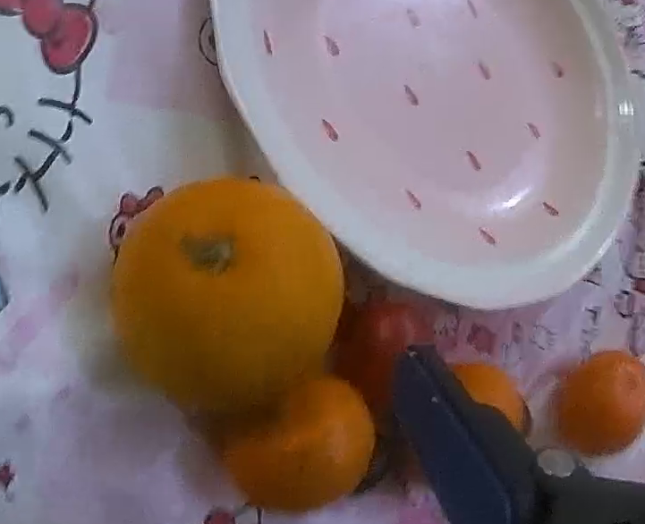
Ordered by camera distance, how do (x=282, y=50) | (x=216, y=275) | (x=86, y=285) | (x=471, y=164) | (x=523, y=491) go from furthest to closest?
(x=471, y=164) → (x=282, y=50) → (x=86, y=285) → (x=216, y=275) → (x=523, y=491)

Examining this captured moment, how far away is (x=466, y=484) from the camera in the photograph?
0.279 ft

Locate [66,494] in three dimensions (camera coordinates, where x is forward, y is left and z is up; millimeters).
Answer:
(132, 67, -68)

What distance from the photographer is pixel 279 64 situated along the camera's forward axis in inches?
7.13

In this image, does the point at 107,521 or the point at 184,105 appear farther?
the point at 184,105

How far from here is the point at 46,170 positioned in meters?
0.141

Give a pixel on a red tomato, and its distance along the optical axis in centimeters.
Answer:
[374,337], 16.7 centimeters

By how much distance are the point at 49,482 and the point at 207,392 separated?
2.11 inches

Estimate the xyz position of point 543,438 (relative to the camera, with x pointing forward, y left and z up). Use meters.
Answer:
(0.210, -0.095, -0.074)

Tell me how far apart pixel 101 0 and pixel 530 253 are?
0.582 feet

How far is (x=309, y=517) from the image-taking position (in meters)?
0.168

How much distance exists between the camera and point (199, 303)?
0.122 metres

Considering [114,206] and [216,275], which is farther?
[114,206]

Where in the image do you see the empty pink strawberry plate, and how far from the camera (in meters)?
(616,194), 0.215 meters

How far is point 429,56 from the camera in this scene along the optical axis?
215 mm

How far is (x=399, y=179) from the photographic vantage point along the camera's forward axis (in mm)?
201

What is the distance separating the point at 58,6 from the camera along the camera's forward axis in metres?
0.144

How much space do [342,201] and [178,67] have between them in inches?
2.64

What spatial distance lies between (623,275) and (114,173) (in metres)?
0.220
